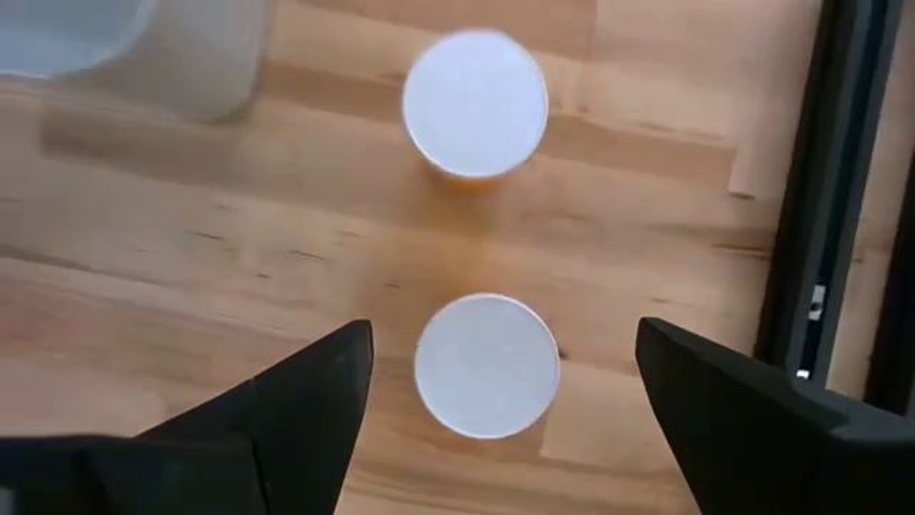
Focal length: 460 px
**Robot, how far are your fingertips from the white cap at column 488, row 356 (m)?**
0.029 metres

